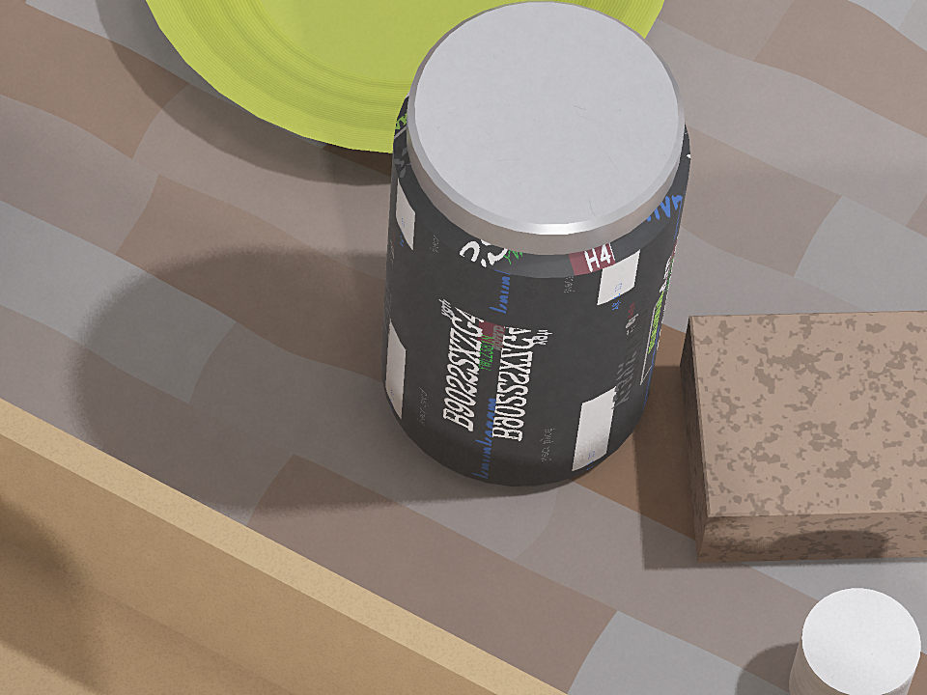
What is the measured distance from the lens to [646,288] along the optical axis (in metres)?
1.135

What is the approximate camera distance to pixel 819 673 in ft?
3.794

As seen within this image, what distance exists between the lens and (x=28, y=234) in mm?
1256

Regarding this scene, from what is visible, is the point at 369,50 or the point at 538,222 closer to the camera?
the point at 538,222

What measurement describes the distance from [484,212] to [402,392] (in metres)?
0.128

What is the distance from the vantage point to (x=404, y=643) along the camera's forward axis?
1109 millimetres

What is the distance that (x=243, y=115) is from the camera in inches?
50.45

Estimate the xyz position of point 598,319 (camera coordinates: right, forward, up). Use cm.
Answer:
(3.9, 113.0, 0.8)

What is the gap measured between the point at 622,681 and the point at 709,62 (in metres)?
0.227

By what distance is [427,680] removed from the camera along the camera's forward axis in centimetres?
112.0

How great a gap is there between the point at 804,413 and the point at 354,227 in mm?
163

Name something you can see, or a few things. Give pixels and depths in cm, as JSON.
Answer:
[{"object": "cylinder", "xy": [856, 647], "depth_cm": 116.1}]

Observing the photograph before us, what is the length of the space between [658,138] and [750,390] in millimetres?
128

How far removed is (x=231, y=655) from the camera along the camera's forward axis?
1.180m

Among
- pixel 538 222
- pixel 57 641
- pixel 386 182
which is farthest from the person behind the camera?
pixel 386 182

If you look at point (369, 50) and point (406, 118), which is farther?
point (369, 50)

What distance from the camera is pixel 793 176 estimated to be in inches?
50.38

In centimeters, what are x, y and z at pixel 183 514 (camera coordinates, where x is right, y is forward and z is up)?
(-8.0, 112.6, -4.8)
